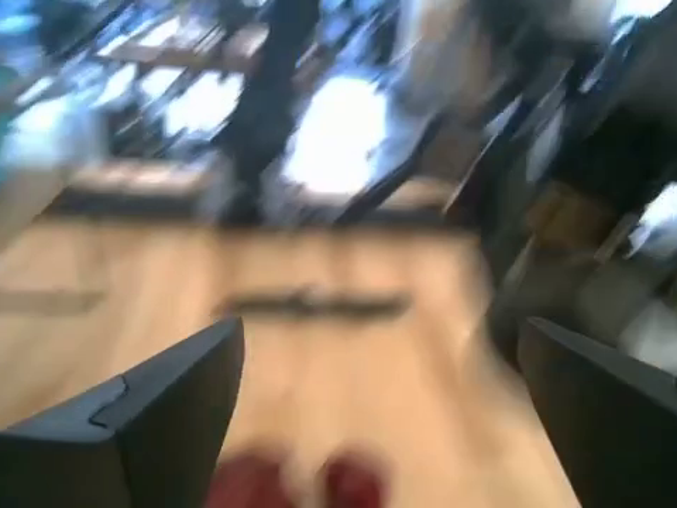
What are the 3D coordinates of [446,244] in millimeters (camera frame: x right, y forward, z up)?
(156, 655, 13)

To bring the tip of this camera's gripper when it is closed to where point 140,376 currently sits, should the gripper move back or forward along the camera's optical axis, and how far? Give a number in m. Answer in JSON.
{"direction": "back", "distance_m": 0.036}

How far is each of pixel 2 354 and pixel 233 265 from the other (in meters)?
0.236

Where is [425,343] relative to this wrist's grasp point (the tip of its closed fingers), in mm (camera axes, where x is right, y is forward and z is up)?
(77, 358, -72)

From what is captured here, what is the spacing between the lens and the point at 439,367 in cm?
43.8

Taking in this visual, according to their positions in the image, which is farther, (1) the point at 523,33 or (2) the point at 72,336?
(2) the point at 72,336

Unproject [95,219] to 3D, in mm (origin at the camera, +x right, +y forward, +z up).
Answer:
(-315, 598, 45)

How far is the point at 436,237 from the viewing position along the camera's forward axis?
0.669m

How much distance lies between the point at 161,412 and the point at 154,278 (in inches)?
18.69

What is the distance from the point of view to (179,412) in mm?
72

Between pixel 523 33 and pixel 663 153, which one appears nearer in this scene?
pixel 663 153

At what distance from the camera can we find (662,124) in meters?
0.206

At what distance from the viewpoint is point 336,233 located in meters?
0.646

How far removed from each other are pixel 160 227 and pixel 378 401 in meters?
0.375

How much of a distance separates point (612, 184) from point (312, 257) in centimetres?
39.7

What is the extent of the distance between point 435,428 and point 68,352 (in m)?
0.324

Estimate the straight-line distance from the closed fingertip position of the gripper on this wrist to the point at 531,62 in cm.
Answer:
26.0

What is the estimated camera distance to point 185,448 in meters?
0.075

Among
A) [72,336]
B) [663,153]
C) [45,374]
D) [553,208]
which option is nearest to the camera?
[663,153]

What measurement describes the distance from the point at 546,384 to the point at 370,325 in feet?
1.285

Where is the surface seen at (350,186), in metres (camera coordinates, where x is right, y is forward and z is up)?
(0.018, 0.677, 0.099)

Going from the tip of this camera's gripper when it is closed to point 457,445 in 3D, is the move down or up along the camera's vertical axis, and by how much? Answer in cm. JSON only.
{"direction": "down", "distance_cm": 13.4}

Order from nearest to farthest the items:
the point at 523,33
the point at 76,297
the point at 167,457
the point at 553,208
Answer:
the point at 167,457 → the point at 553,208 → the point at 523,33 → the point at 76,297

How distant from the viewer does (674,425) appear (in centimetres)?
6.2

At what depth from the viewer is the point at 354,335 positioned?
1.527 feet

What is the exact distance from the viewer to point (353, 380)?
1.350 feet
